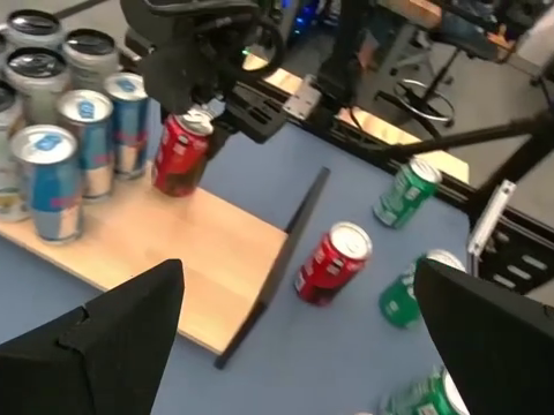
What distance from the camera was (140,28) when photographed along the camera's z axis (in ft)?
0.965

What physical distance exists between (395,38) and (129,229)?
6.650ft

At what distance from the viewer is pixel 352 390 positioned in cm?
47.0

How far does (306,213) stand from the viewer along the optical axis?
39.1cm

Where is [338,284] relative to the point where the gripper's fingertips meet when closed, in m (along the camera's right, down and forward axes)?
(0.072, 0.078, 0.370)

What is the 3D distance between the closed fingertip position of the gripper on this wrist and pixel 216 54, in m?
0.270

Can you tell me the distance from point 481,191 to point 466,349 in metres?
0.773

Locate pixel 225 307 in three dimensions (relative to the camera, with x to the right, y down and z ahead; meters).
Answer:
(-0.061, 0.119, 0.441)

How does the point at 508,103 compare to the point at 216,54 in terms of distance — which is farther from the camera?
the point at 508,103

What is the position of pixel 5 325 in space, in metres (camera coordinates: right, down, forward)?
(-0.294, 0.128, 0.389)

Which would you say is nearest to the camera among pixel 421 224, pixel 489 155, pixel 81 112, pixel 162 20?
pixel 162 20

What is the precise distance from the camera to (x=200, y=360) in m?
0.435

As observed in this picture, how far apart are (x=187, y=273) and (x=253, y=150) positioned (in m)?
0.329

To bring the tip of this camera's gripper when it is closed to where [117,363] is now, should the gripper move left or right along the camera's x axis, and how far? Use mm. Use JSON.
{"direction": "left", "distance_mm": 36}

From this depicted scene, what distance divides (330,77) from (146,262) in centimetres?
46.4

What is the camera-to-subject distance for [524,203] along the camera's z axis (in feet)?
8.092

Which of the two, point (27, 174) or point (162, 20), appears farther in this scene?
point (27, 174)

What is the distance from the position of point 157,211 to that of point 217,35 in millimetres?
259

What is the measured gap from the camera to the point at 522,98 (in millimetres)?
3717

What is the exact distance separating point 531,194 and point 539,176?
31.2cm

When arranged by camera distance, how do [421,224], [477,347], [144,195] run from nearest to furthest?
[477,347] → [144,195] → [421,224]

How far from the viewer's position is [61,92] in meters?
0.386

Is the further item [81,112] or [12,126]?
[81,112]

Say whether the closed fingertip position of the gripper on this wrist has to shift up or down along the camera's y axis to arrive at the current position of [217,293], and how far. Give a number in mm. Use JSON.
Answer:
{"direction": "down", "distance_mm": 84}

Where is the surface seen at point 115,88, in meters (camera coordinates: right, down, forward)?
(-0.186, -0.138, 0.424)

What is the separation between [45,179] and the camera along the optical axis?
34.1cm

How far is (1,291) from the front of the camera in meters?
0.410
